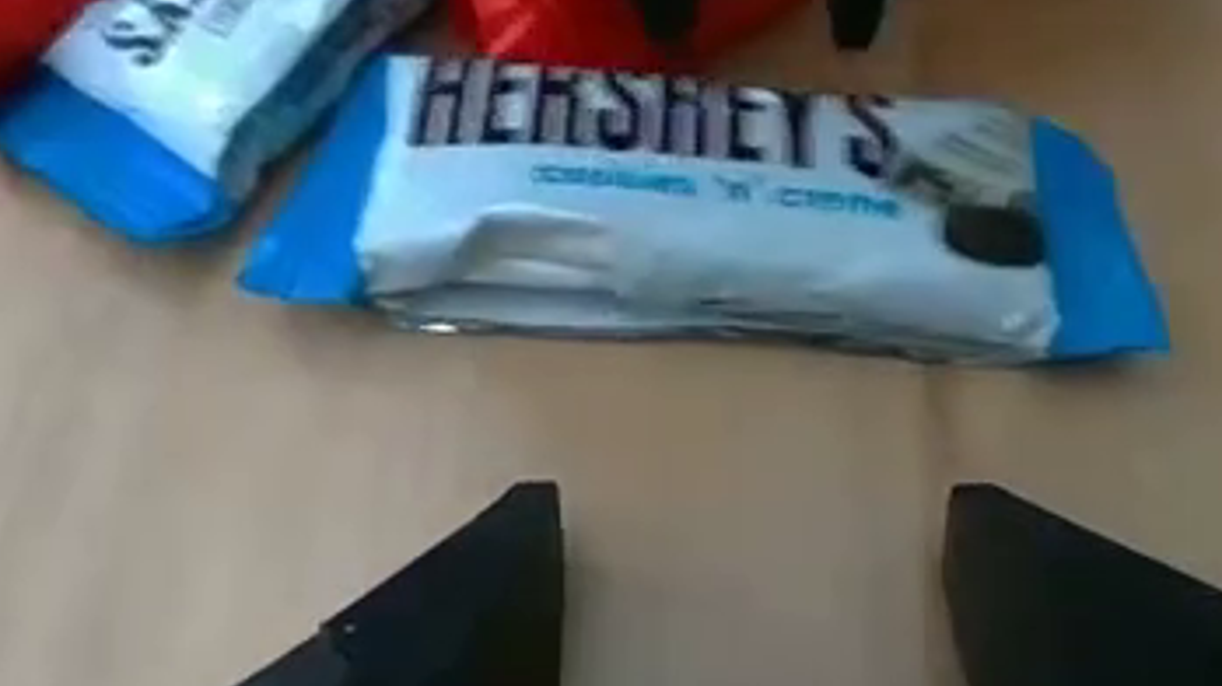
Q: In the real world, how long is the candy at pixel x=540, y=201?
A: 87 millimetres.
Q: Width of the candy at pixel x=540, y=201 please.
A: 26 millimetres.
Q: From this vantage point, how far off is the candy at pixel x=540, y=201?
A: 111 millimetres.
